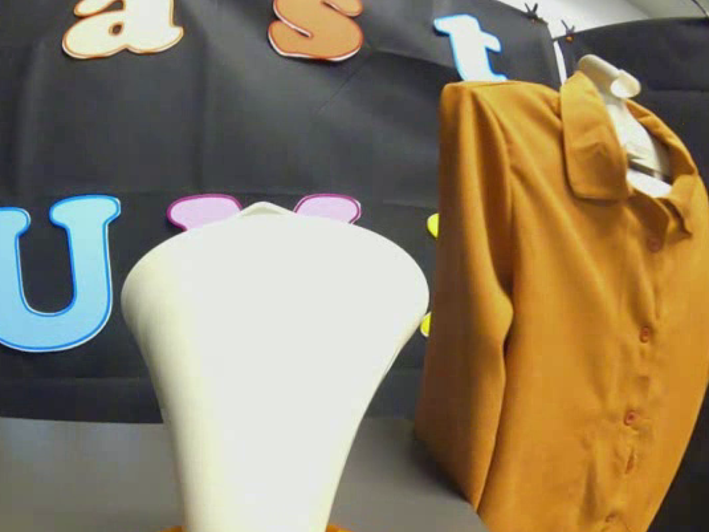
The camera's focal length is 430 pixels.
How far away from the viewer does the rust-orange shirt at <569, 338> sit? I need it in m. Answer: 0.339 m.
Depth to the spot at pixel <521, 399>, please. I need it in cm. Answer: 32.4 cm.
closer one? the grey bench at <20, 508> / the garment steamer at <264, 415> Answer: The garment steamer.
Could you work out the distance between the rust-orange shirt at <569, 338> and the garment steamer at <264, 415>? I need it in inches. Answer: 12.5 in.
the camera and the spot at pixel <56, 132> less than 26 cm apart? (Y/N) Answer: N.
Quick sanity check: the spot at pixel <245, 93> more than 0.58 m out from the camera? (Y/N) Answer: Y.
